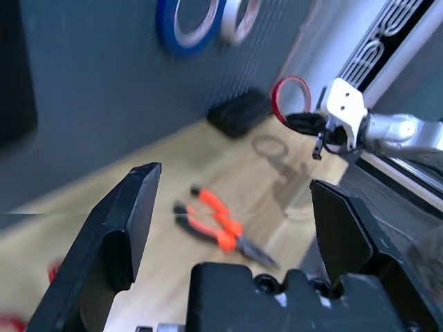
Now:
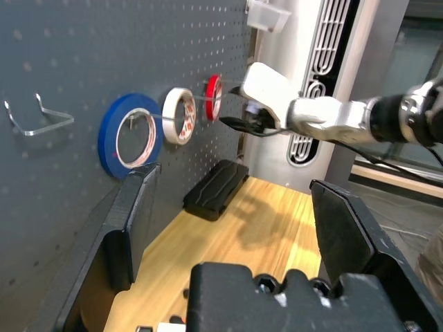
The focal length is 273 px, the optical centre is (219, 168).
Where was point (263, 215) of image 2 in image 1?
[281, 152]
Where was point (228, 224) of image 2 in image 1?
[245, 149]
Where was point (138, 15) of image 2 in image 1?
out of view
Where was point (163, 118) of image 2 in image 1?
[227, 2]
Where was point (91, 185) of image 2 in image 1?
[139, 42]
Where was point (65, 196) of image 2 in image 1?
[112, 40]
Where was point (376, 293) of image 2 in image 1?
on the gripper
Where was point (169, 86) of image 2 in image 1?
out of view
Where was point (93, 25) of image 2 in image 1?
out of view
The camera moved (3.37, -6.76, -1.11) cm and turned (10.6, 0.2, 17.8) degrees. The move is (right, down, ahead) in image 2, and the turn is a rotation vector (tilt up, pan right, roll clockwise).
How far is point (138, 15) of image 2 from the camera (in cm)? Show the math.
Match in image 1: out of view, so can't triangulate
Depth ~ 33.6 cm
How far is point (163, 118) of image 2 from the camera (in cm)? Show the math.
Match in image 1: (227, 2)
Lens distortion: small
Without the rotation = (227, 2) rotated by (-10.6, -0.2, -17.8) degrees = (186, 69)
Disparity in y = 69 - 118 = -49 px
Pixels from centre = 69 - 168 = -99 px
Depth = (focal length * move down - pixels from centre * move ahead) / disparity = (273 * (-6.76) - (-99) * (-1.11)) / (-49) = (-1845.48 - 109.89) / (-49) = -1955.37 / (-49) = 39.9 cm
